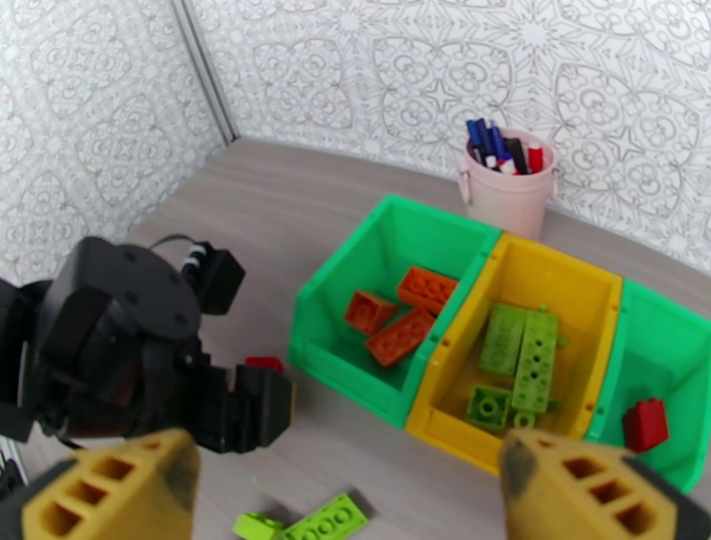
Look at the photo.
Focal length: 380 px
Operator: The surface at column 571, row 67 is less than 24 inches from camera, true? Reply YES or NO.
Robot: YES
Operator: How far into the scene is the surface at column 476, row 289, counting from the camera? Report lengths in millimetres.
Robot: 270
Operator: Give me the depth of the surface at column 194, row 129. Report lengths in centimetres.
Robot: 67.4
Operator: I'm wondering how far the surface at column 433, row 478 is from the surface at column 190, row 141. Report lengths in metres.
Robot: 0.725
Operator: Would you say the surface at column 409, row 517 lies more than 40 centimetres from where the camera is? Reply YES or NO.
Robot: NO
